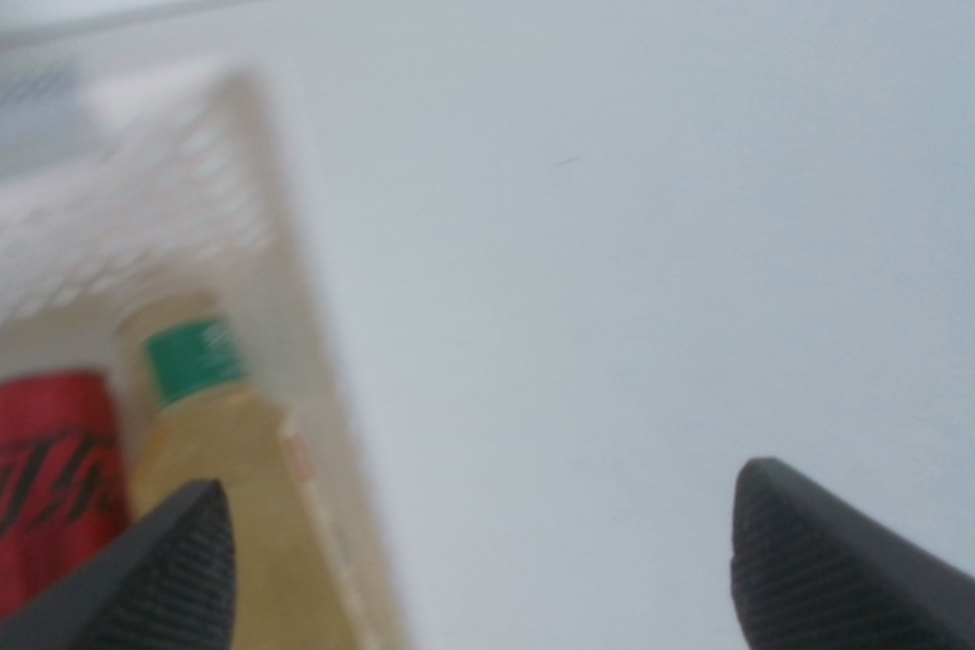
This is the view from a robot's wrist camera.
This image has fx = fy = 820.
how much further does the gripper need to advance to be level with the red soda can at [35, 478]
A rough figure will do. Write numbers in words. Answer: One hundred forty-two millimetres
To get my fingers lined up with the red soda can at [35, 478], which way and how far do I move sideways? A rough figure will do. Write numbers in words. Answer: One hundred forty-eight millimetres left
